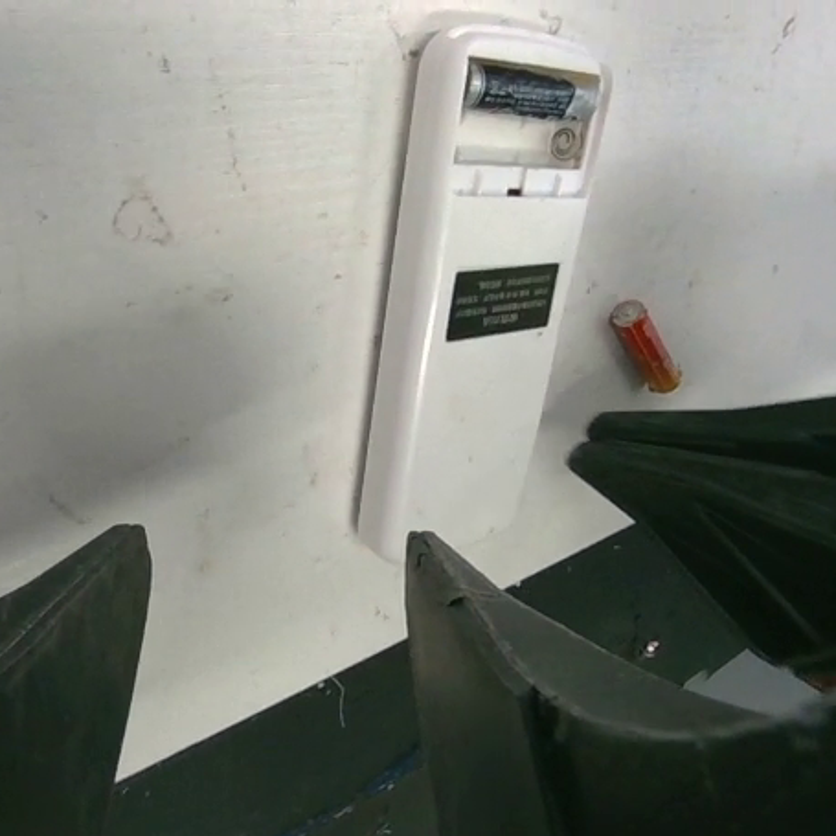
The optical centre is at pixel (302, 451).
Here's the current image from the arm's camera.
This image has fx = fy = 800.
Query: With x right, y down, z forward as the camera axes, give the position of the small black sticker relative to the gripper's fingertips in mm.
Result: (55, -56, 48)
